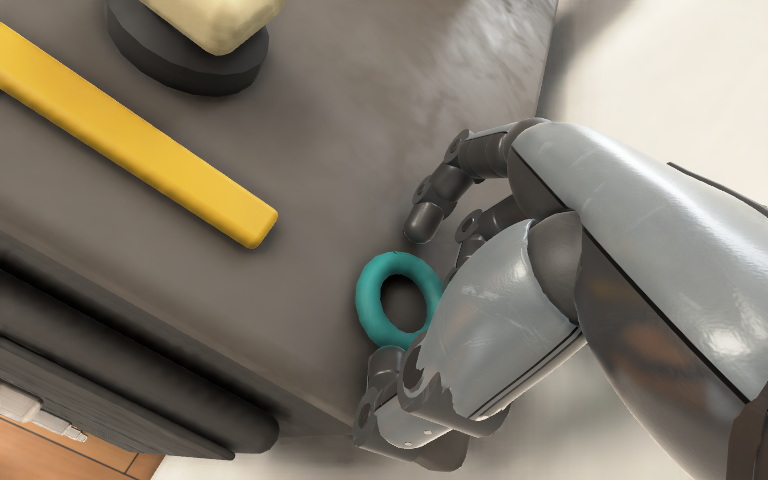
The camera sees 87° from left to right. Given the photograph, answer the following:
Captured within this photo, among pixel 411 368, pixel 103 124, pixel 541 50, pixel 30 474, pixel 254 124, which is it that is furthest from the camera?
pixel 30 474

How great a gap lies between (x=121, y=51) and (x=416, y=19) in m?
0.19

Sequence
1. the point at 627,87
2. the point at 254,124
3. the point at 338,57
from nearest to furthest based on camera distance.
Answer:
the point at 254,124 → the point at 338,57 → the point at 627,87

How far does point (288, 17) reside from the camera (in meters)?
0.21

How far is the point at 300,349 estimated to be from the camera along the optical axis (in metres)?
0.14

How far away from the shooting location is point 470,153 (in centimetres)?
15.7

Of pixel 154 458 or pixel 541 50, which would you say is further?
pixel 154 458

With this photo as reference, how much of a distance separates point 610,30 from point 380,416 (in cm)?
41.6

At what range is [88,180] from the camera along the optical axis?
13.1 centimetres

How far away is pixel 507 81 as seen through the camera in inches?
12.31

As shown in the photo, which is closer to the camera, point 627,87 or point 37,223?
point 37,223

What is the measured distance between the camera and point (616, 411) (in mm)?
160

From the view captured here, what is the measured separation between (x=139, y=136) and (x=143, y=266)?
4.4 centimetres

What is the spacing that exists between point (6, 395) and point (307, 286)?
0.25m

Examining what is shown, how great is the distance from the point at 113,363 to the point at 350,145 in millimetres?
149

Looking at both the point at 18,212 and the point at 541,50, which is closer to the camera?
the point at 18,212

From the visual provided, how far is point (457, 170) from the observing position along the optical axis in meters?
0.17

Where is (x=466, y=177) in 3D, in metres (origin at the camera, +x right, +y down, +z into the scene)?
(0.035, -0.027, 0.174)

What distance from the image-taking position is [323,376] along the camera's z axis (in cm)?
14.6

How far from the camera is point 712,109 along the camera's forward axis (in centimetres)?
21.4

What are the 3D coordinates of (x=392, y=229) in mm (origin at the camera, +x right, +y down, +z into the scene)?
(4, -5, 191)

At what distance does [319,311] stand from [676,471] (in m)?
0.13

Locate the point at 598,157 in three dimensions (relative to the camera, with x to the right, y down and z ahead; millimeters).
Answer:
(47, -18, 89)
